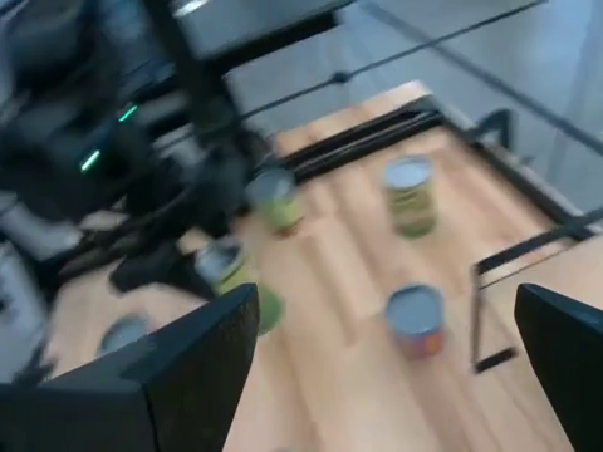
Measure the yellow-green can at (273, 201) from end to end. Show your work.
True size ≈ 10.3 cm
Opposite edges: (266, 169), (281, 234)
Apparent size = sqrt((281 - 266)^2 + (234 - 169)^2) = 67 px
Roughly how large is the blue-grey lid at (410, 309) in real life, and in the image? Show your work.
True size ≈ 6.1 cm
Opposite edges: (386, 309), (441, 309)
Apparent size = 441 - 386 = 55 px
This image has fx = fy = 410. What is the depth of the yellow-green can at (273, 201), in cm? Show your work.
Depth = focal length * true size / apparent size = 410 * 10.3 / 67 = 63.0 cm
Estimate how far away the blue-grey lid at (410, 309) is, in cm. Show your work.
Depth = focal length * true size / apparent size = 410 * 6.1 / 55 = 45.5 cm
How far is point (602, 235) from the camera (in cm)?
35.1
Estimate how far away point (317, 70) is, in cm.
287.6
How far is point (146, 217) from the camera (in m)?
0.358
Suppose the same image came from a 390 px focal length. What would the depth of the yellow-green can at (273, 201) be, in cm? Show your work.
Depth = focal length * true size / apparent size = 390 * 10.3 / 67 = 60.0 cm
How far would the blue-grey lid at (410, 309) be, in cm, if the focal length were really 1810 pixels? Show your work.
Depth = focal length * true size / apparent size = 1810 * 6.1 / 55 = 200.7 cm
